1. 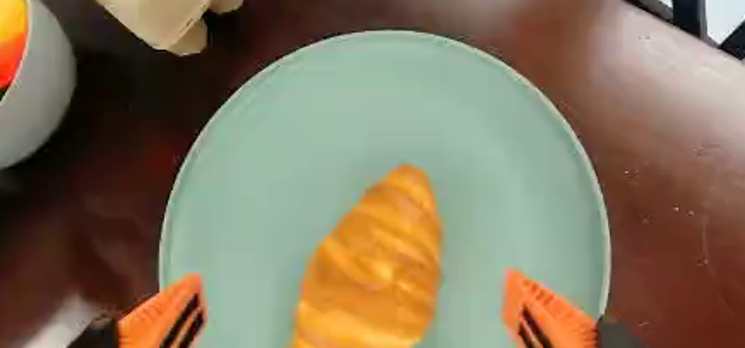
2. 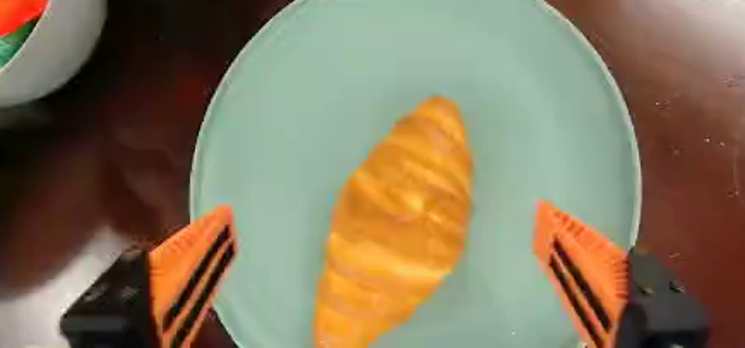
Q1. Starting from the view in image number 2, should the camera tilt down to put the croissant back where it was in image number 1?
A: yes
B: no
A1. B

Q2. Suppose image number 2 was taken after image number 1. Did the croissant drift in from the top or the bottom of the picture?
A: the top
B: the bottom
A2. B

